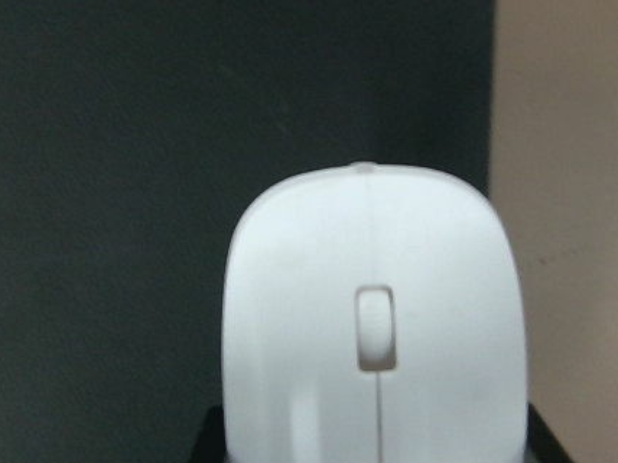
Can you tell how far the point at x=331, y=456 is from the camera?
A) 13 centimeters
B) 8 centimeters

A

Can you tell how far the point at x=175, y=7 is from the camera?
A) 20 centimeters
B) 36 centimeters

A

Can you tell how far the point at x=490, y=449 is from the camera?
A) 8 centimeters
B) 14 centimeters

B

Can you tell how far the point at x=266, y=315 is from the camera?
A) 13 centimeters
B) 27 centimeters
C) 56 centimeters

A

Can you tell how far the point at x=523, y=447 is from the camera?
A) 14 centimeters
B) 29 centimeters

A

Can you tell how far the point at x=185, y=5 is from the camera?
A) 19 centimeters
B) 12 centimeters
C) 30 centimeters

A

For this image, is the point at x=135, y=406 less than 10 centimeters away from the camera?
A) Yes
B) No

B

need distance the point at x=185, y=5 to the point at x=523, y=447
A) 8 centimeters
B) 15 centimeters

B

